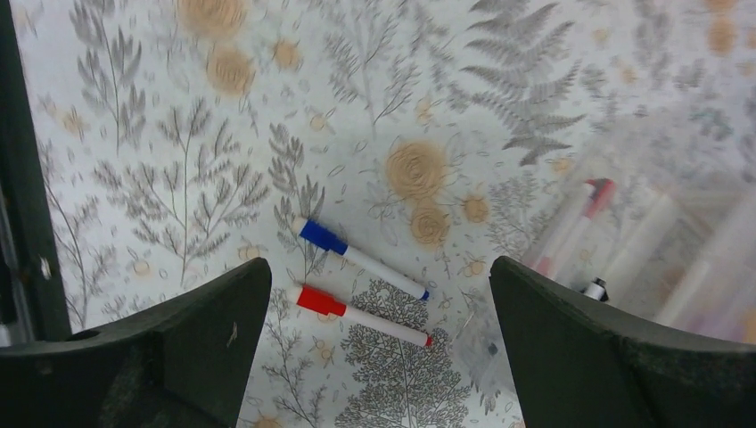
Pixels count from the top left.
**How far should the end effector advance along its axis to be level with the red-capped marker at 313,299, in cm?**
Close to 4.5 cm.

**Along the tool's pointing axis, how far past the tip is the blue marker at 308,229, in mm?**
Roughly 78 mm.

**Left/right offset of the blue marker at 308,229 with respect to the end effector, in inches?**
1.9 in left or so.

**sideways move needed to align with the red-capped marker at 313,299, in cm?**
Best guess: 4.6 cm left.

